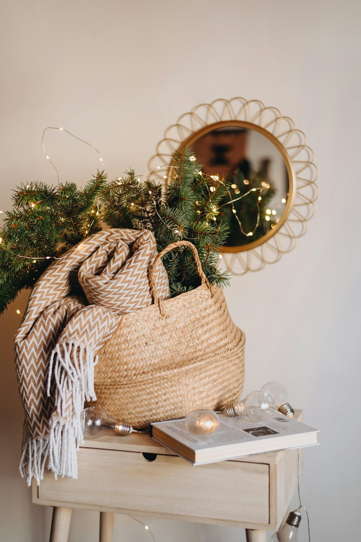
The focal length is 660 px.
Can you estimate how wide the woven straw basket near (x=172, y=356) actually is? 0.271 m
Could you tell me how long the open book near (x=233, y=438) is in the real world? 0.255 m
